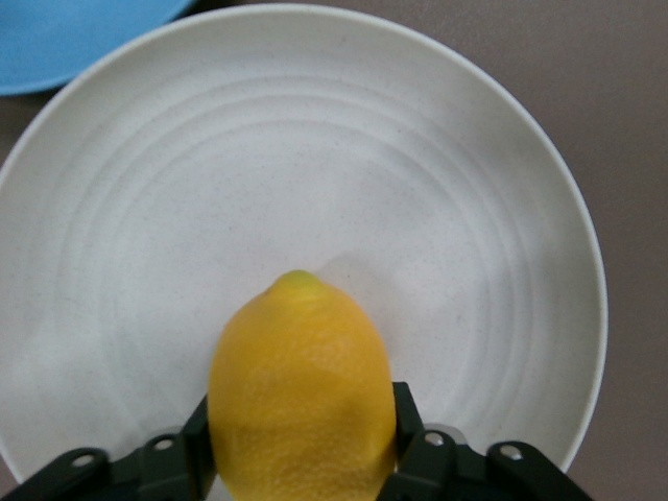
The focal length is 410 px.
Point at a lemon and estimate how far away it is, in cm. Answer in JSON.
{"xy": [303, 420], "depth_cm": 11.1}
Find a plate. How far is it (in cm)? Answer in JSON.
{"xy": [254, 143], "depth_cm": 15.1}
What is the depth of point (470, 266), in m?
0.16
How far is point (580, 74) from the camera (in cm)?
16.1
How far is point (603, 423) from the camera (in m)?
0.18
